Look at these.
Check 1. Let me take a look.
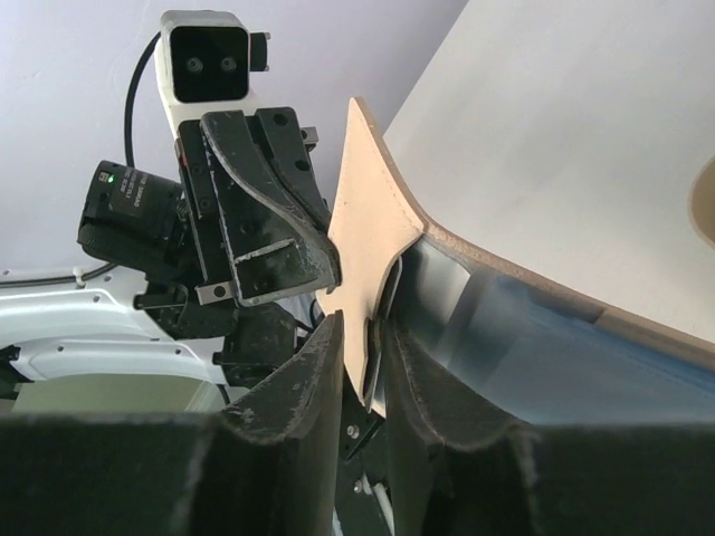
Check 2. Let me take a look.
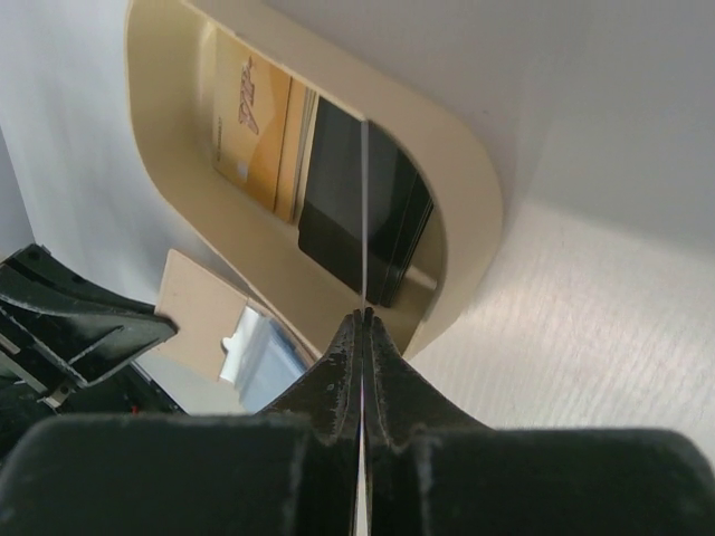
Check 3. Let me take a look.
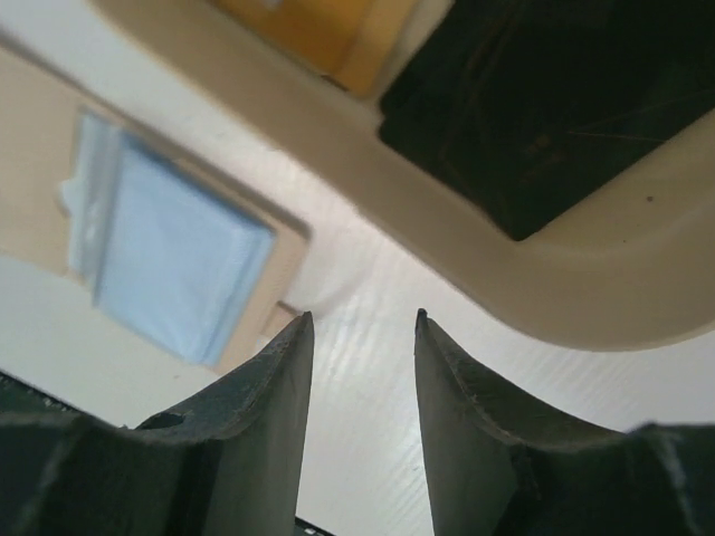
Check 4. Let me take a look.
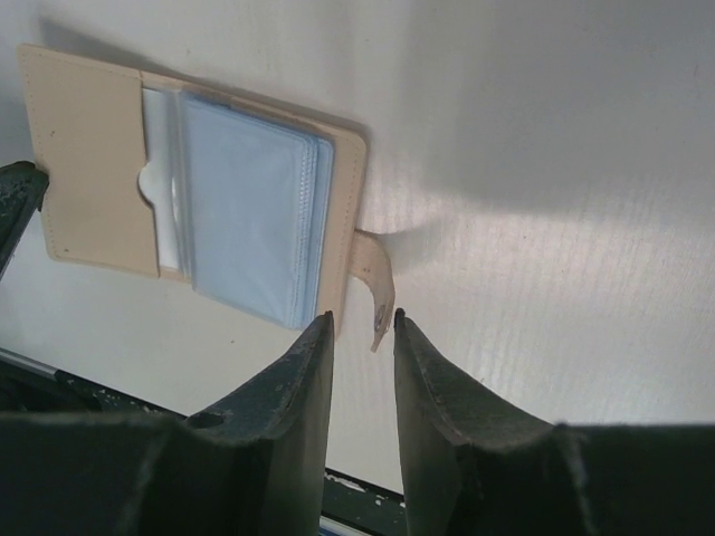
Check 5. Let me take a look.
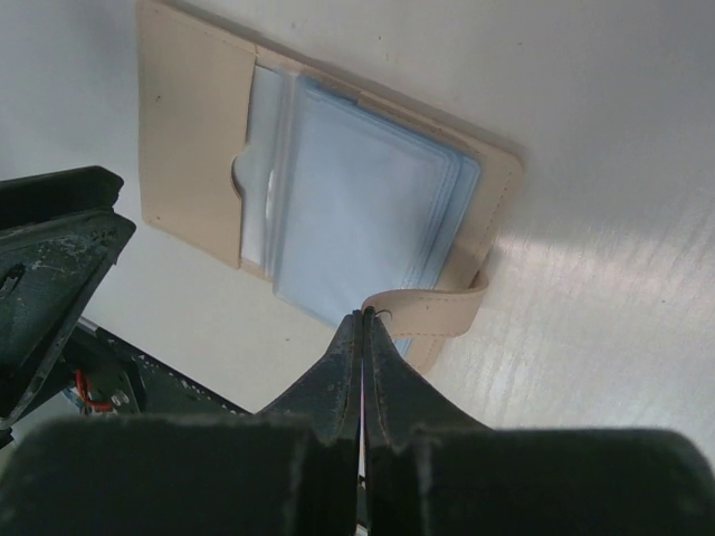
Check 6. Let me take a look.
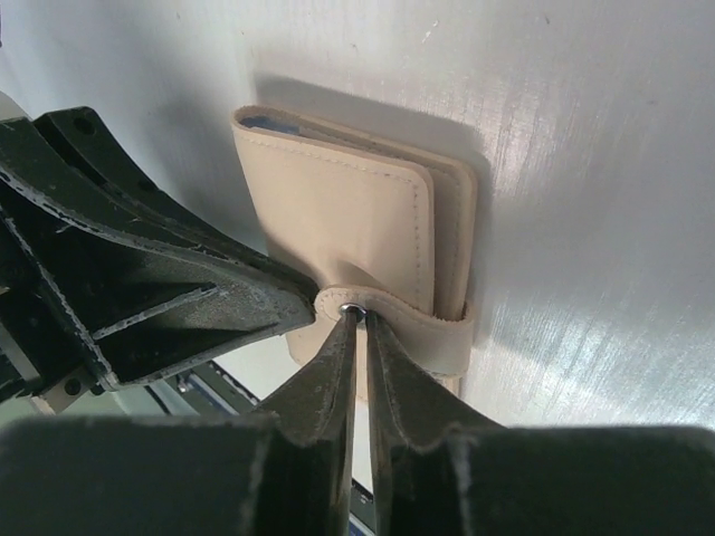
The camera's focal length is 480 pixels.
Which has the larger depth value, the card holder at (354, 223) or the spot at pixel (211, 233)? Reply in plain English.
Farther: the spot at pixel (211, 233)
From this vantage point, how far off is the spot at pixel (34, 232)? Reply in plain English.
The depth is 16.2 centimetres.
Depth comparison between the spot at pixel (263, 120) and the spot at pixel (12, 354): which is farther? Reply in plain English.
The spot at pixel (12, 354) is further away.
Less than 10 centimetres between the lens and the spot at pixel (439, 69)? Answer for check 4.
No.
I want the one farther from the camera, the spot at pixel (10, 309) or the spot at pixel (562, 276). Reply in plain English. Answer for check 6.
It would be the spot at pixel (10, 309).
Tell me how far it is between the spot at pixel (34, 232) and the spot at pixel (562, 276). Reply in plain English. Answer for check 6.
Around 16.4 centimetres, point to point.
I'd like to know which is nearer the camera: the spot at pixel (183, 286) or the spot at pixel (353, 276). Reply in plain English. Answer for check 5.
That would be the spot at pixel (353, 276).
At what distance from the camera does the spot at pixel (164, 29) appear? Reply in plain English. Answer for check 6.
About 15.9 centimetres from the camera.
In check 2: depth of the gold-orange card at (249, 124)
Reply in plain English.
23.6 centimetres, roughly.
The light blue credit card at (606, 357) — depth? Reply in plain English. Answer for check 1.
About 11.9 centimetres.
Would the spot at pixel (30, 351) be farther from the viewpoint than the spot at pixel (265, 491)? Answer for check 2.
Yes.
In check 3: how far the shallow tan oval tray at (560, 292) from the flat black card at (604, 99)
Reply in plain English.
The distance is about 5.0 centimetres.
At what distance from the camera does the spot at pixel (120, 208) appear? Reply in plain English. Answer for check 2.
Around 41.1 centimetres.
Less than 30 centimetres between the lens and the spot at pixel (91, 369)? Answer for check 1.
No.
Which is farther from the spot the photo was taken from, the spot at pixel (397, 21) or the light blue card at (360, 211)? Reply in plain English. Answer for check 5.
The light blue card at (360, 211), it's more distant.
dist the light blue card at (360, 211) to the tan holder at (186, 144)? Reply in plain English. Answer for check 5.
About 9.0 centimetres.
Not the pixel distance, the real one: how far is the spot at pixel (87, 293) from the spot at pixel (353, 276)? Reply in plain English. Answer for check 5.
roughly 9.8 centimetres
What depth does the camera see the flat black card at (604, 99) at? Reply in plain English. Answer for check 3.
It's about 12.0 centimetres away.
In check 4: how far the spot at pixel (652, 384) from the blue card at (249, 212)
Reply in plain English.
roughly 17.4 centimetres
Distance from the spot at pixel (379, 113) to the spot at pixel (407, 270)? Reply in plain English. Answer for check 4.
The distance is about 6.3 centimetres.
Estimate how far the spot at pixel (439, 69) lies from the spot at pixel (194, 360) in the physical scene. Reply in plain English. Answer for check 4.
~21.8 centimetres
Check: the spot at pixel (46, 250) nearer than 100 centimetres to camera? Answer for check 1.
Yes.
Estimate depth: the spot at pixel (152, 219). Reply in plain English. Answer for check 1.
That's 31.1 centimetres.
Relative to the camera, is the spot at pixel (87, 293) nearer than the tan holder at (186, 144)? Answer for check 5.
Yes.
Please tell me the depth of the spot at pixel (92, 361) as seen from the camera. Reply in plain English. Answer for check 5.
The spot at pixel (92, 361) sits about 37.2 centimetres away.
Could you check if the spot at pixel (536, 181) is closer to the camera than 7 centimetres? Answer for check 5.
No.
